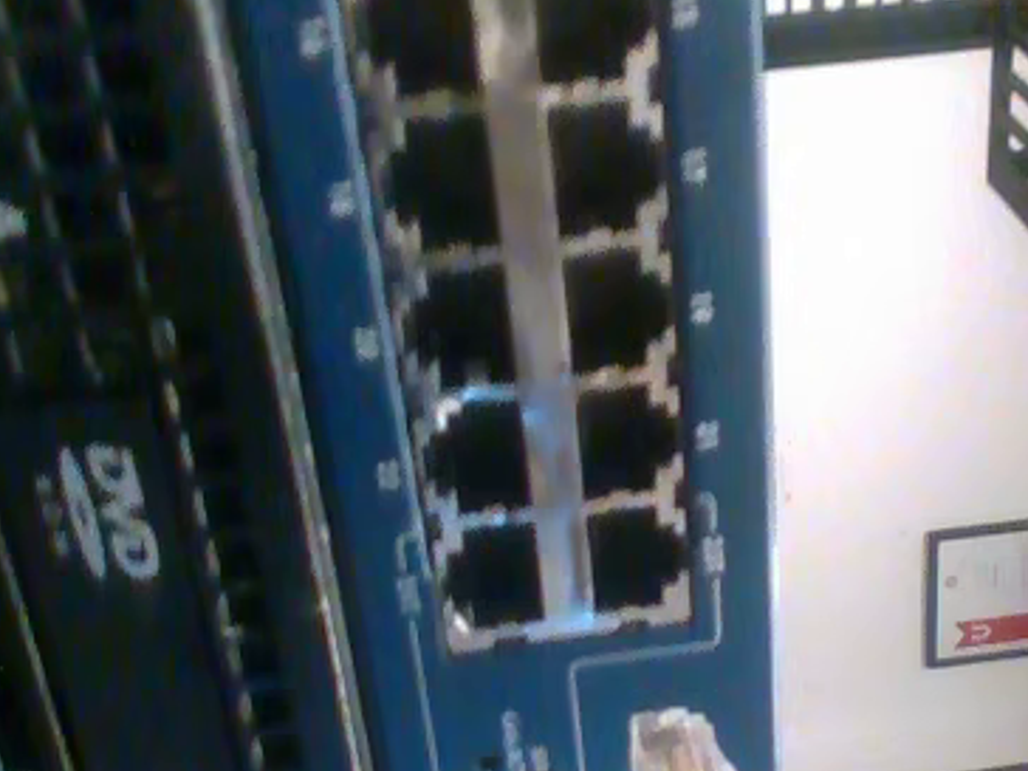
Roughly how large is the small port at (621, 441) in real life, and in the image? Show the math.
True span ≈ 1.0 cm
Endpoints: (579, 446), (680, 435)
Apparent span = √((680 - 579)² + (446 - 435)²) = 102 px
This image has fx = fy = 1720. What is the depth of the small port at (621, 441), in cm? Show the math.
Distance = focal length × true span / apparent span = 1720 × 1.0 / 102 = 16.9 cm
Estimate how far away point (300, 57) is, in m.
0.146
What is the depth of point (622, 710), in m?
0.190
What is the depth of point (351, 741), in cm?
17.3
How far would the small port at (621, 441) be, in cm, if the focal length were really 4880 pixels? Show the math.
Distance = focal length × true span / apparent span = 4880 × 1.0 / 102 = 47.8 cm
